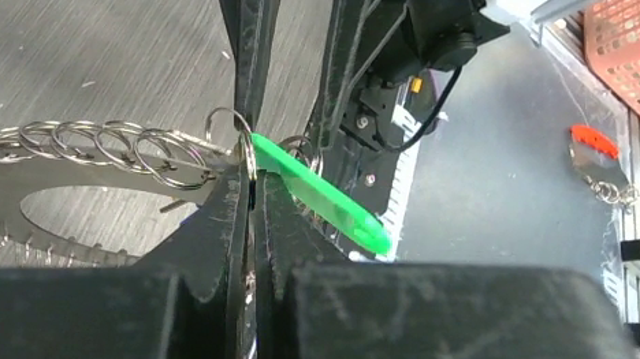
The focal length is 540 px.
**Question:** Need the left-right offset of the green key wrt the fingertips. I need it in millimeters.
**Answer:** 16 millimetres to the right

**Question:** What distance is the green key from the camera at (millimeters)?
**Answer:** 153 millimetres

